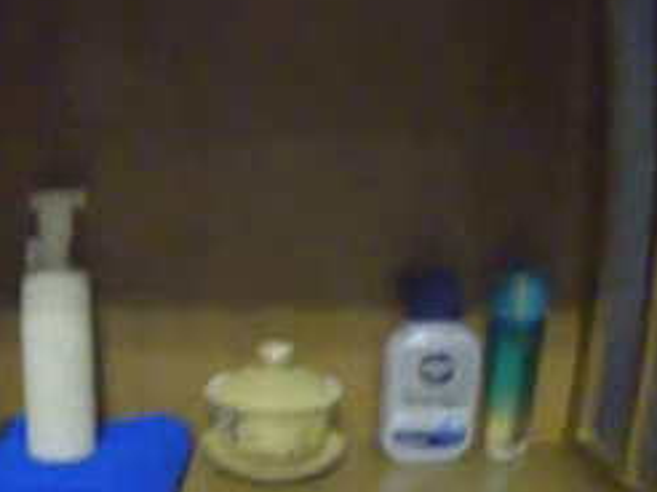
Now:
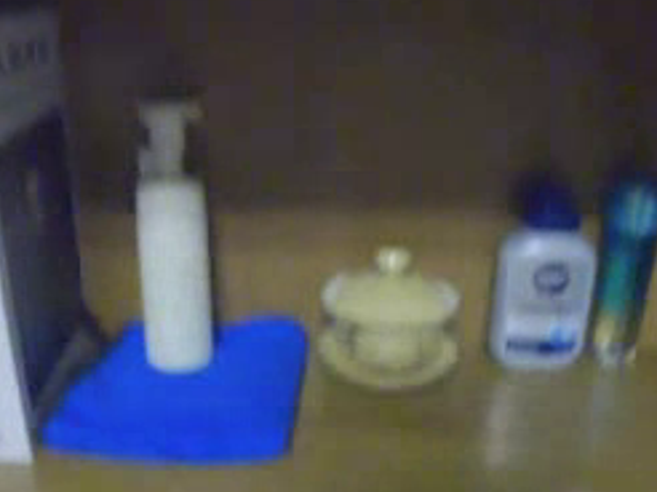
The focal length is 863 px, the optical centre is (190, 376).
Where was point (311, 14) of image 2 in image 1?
[199, 107]
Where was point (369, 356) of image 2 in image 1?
[252, 445]
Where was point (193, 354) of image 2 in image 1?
[75, 446]
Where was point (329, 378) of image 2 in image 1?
[212, 469]
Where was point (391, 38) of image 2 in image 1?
[276, 131]
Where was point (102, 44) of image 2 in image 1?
out of view
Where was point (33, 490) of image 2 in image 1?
out of view
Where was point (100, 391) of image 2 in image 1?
out of view
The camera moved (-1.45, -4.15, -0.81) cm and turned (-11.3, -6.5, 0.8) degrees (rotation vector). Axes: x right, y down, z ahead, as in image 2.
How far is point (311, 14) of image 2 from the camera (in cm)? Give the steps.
In image 1: (199, 107)
Lens distortion: too large to triangulate
Depth ≈ 47.7 cm
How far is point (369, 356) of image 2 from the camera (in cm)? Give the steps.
In image 1: (252, 445)
Lens distortion: too large to triangulate
Depth ≈ 51.0 cm
